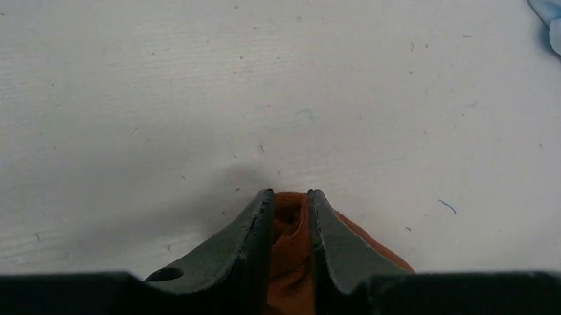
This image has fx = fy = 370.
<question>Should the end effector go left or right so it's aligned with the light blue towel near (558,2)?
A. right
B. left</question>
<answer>A</answer>
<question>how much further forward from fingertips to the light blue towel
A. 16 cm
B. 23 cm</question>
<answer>B</answer>
